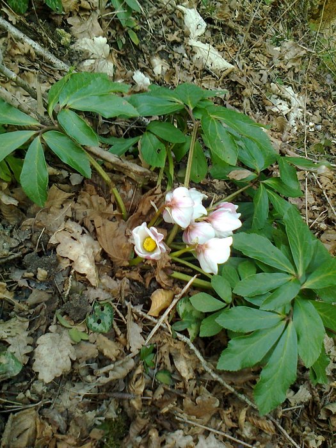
- Calculate the distance from the dry stick at pixel column 169, row 310 to the green stem at pixel column 110, row 185. (Unit: cm) A rough figure will do.
- Approximately 18 cm
- how far between the dry oak leaf at pixel column 78, row 249 and the pink-tinged flower at pixel column 178, row 207
(Unit: cm) A rough figure will do.
- Approximately 14 cm
- I want to know how far the surface at column 202, row 99 is from the surface at column 324, row 271. (Unit: cm) A rough figure will do.
- Approximately 27 cm
- I want to know how far the dry stick at pixel column 169, row 310 is from the camera. (Unit: cm) A rough figure will do.
- Approximately 64 cm
- If you stretched a string from the surface at column 236, row 325 straight to the surface at column 75, row 209, how long would it be in cm? A rough figure will do.
- Approximately 25 cm
- How far away from the viewer does the pink-tinged flower at pixel column 178, row 207 sit in cm? A rough figure will do.
- Approximately 62 cm
- Range to the dry oak leaf at pixel column 78, row 249 in cm? A rough figure will do.
- Approximately 63 cm
- distance camera the green stem at pixel column 110, row 185
(Unit: cm) A rough figure will do.
- Approximately 65 cm
